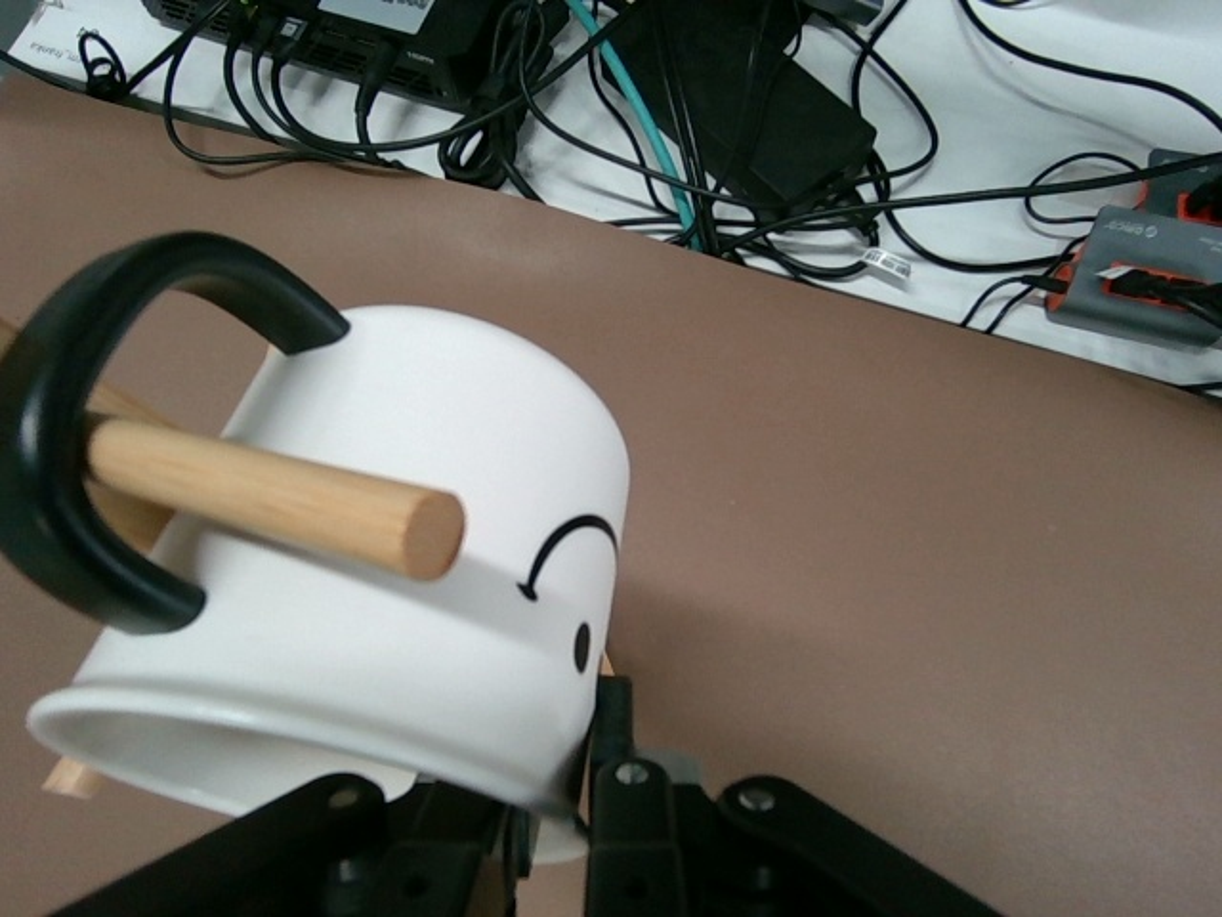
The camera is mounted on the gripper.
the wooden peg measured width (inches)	0.4
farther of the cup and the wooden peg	cup
